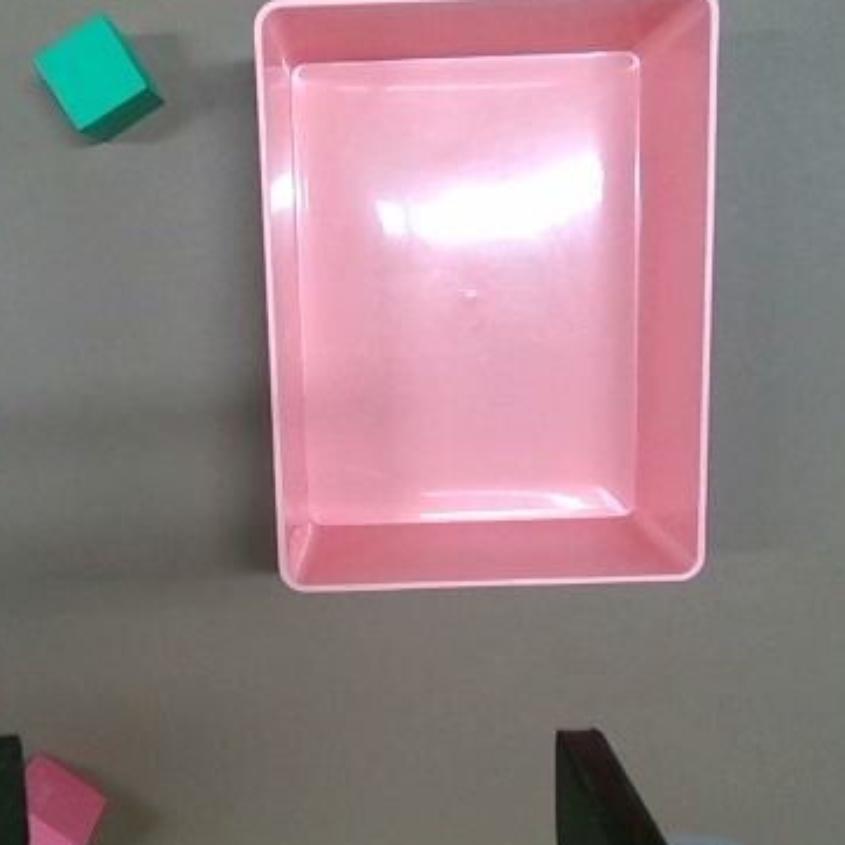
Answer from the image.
Given that the pink tray at column 489, row 162 won't move, must the green cube at column 103, row 92 go left or right to reach it? Right.
is the green cube at column 103, row 92 less than 70 mm across
(yes/no) Yes.
